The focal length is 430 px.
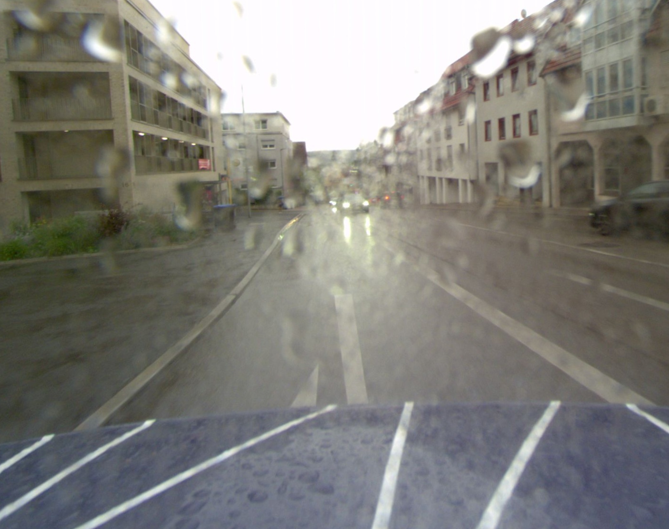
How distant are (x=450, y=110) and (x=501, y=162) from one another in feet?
33.7

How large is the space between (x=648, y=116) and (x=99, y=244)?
18513 mm

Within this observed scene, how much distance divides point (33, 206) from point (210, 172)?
17.2 m

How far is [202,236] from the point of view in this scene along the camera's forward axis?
1616 cm

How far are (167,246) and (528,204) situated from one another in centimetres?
1873

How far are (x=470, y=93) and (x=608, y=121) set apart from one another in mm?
13672

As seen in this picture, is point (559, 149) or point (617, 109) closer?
point (617, 109)

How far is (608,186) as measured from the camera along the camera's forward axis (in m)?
19.9

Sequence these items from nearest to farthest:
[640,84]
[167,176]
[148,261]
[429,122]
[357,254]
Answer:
[357,254] → [148,261] → [640,84] → [167,176] → [429,122]

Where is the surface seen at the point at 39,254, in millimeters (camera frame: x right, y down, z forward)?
(-8062, -450, 13992)

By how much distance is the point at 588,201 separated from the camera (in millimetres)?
21028

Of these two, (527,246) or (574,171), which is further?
(574,171)

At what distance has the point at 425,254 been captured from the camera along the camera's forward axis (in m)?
10.1

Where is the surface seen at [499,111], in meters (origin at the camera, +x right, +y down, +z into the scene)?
(10.55, -9.59, 25.16)

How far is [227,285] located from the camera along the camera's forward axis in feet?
28.4

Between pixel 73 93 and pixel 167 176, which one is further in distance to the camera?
pixel 167 176

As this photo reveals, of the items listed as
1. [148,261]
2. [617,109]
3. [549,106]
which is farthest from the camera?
[549,106]

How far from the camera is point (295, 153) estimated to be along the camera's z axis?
79.4m

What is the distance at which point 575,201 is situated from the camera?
21324 millimetres

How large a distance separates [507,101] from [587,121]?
27.3ft

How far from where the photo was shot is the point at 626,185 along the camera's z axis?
18.5 m

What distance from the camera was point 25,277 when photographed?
1127 cm

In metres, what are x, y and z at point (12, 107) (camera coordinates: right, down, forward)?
(-15.14, -7.71, 22.84)
